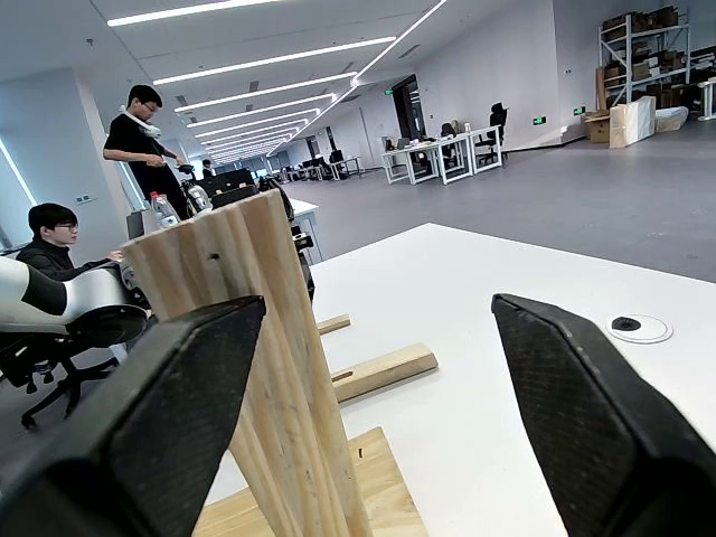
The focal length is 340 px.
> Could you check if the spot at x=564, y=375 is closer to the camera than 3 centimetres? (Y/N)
N
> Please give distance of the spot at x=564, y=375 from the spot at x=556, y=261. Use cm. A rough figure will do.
57 centimetres
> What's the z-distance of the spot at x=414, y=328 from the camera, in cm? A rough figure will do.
49 centimetres
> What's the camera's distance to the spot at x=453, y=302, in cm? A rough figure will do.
53 centimetres
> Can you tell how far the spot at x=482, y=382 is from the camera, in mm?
355 millimetres
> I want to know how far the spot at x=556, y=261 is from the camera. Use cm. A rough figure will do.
56 centimetres
